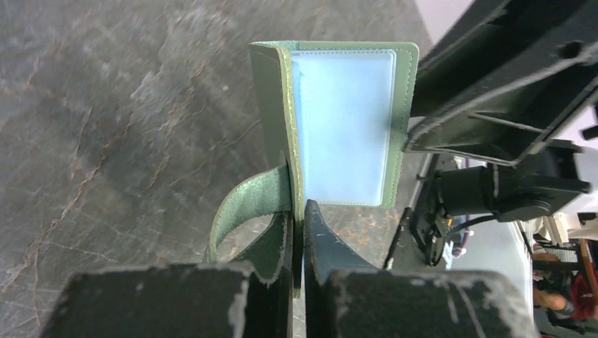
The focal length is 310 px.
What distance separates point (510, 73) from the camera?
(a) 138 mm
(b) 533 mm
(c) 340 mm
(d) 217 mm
a
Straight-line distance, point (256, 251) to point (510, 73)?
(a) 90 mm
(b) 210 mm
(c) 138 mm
c
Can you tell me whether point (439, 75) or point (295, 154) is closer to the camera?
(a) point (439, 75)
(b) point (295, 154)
b
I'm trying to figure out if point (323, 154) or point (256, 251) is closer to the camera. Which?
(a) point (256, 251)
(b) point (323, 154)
a
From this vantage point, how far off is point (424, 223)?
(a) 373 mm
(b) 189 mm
a
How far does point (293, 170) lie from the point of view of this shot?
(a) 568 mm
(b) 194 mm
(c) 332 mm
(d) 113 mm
d
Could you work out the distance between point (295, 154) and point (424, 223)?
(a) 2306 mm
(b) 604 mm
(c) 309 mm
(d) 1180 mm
c
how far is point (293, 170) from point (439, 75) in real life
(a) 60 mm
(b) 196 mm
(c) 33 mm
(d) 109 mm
d
